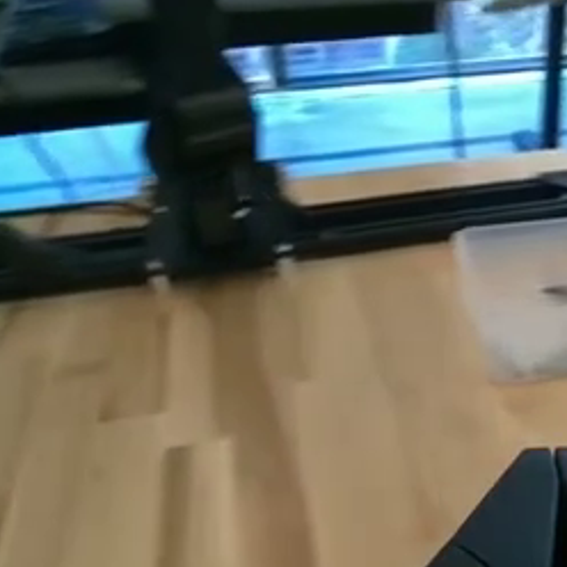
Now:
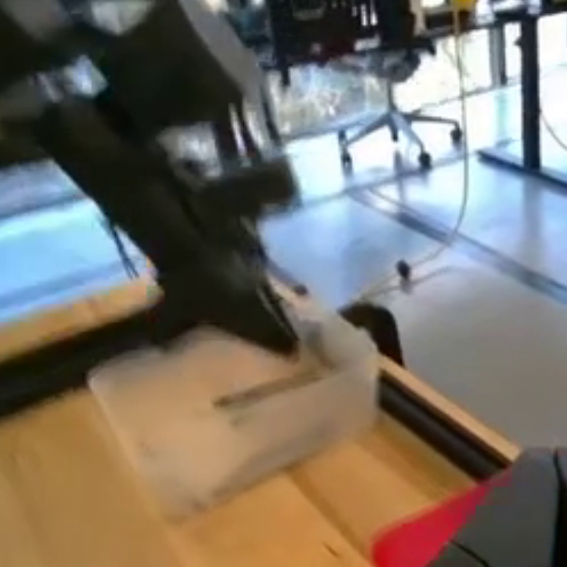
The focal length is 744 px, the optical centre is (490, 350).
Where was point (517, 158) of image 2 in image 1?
out of view
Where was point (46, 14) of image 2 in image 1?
out of view
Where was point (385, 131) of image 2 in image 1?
out of view
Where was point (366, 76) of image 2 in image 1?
out of view
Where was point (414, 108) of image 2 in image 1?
out of view
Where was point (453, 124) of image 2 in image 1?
out of view
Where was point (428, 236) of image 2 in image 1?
out of view
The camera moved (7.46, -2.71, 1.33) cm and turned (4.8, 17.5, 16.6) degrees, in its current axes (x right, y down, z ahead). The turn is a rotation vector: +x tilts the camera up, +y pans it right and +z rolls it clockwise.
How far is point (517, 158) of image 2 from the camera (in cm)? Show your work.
Match in image 1: out of view, so can't triangulate
Estimated depth: about 359.4 cm
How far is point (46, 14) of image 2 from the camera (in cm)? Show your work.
Match in image 1: out of view, so can't triangulate
Estimated depth: about 42.5 cm
